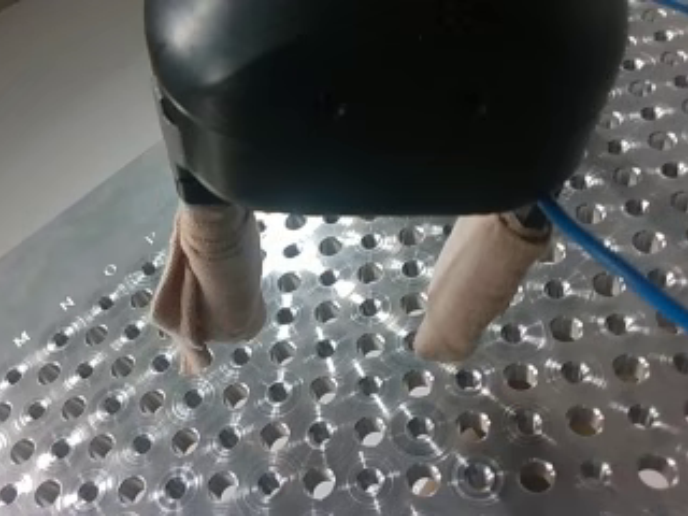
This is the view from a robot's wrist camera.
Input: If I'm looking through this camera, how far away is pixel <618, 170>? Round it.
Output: 23 cm, roughly.
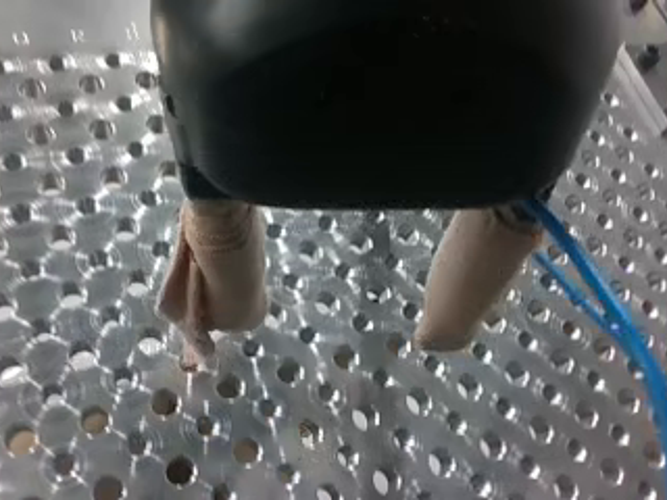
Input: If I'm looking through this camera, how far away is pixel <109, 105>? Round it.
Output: 23 cm, roughly.
